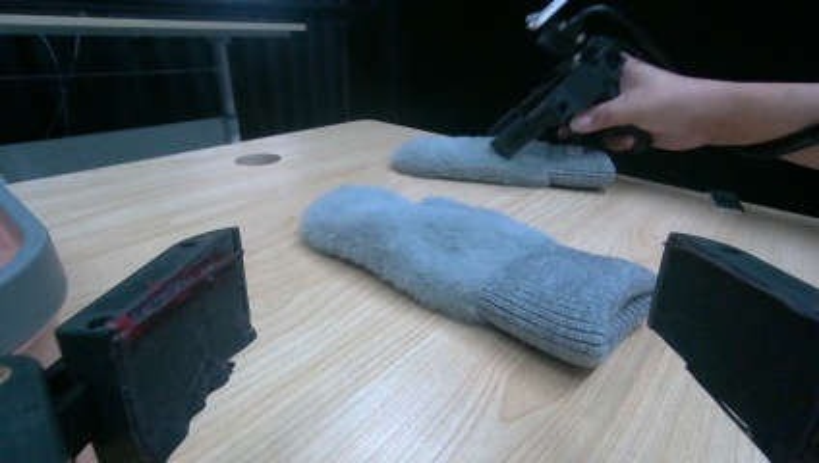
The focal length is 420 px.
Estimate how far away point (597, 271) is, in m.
0.200
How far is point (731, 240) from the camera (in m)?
0.319
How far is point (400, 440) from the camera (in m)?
0.157
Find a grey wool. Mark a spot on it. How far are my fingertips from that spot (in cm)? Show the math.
Where the fingertips would meet: pixel (445, 259), depth ≈ 11.4 cm
Grey wool: pixel (476, 265), depth ≈ 23.0 cm
Ahead = object depth − fingertip depth = 23.0 − 11.4 = 11.6 cm
Right of the fingertips ≈ 2.7 cm
Down from the fingertips ≈ 1.1 cm
Total distance = √(ahead² + right² + down²) = √(11.6² + 2.7² + 1.1²) = 12.0 cm
